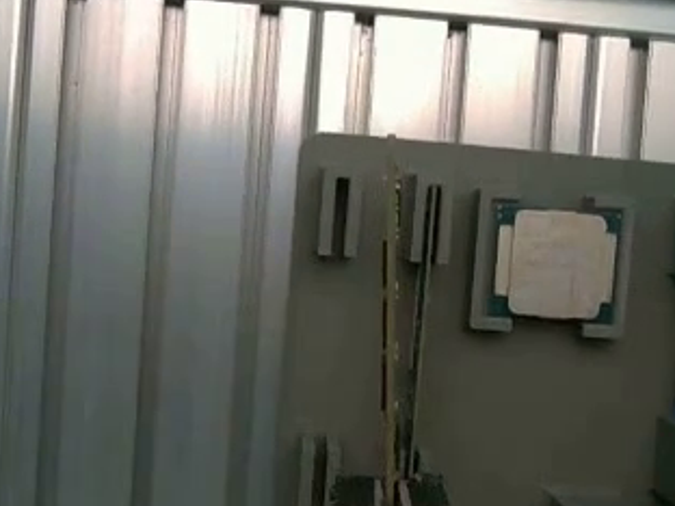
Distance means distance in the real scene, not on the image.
Q1. How far is it from the spot at pixel (x=169, y=481) over to the spot at pixel (x=193, y=150)? Answer in a sentence.
A1. I get 13.9 centimetres.

Q2. What is the distance between the camera and the spot at pixel (x=180, y=59)? Answer in a sentence.
A2. Its depth is about 35.6 centimetres.

Q3. I'd like the distance from the camera to the spot at pixel (x=531, y=262). Answer in a sentence.
A3. That's 34.2 centimetres.

Q4. The spot at pixel (x=619, y=280) — depth? Answer in a sentence.
A4. It's about 34.7 centimetres away.

Q5. Report the depth value at the spot at pixel (x=169, y=481). Answer in a sentence.
A5. The spot at pixel (x=169, y=481) sits about 35.8 centimetres away.

Q6. depth from camera for the spot at pixel (x=193, y=150)
Answer in a sentence.
A6. Its depth is about 35.5 centimetres.

